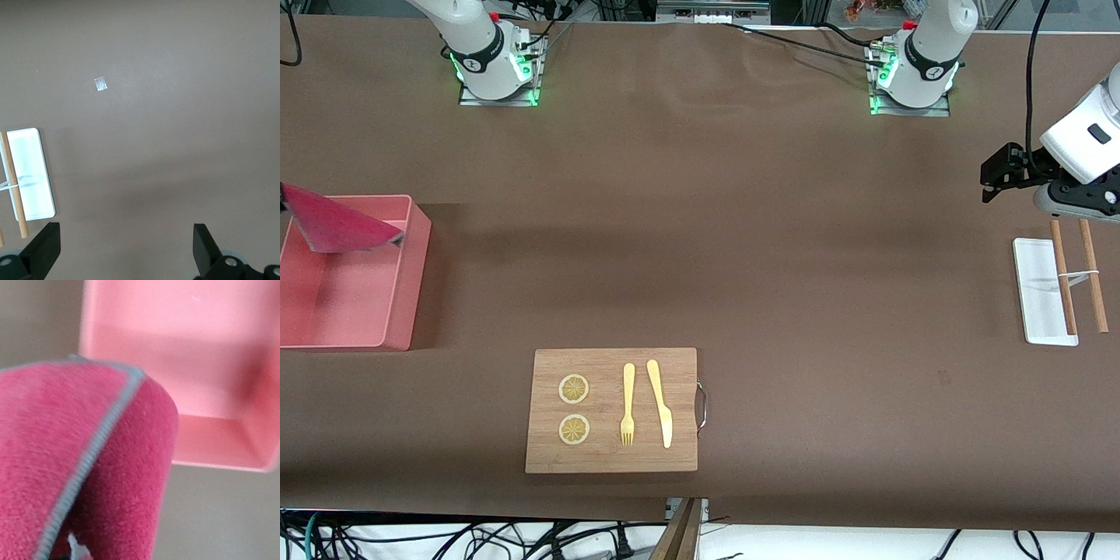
Work out whether the cloth at (82,485) or the spot at pixel (138,328) is the more distant one.
spot at pixel (138,328)
the depth at the bin at (231,320)? (in millimeters) Just the number.
496
I'd like the distance from the camera to the spot at pixel (54,472). (in millimeters) Just the number.
173
Is the spot at pixel (43,482) nearer than 100 millimetres to the camera or not?
no
Check whether the distance from the camera to the spot at pixel (3,395) is below 400 millimetres.
yes
the depth at the spot at pixel (225,434)? (in millimeters) Just the number.
538
How far is the cloth at (82,485) away from the spot at pixel (225,434)? (in millimeters) Just the number.
384
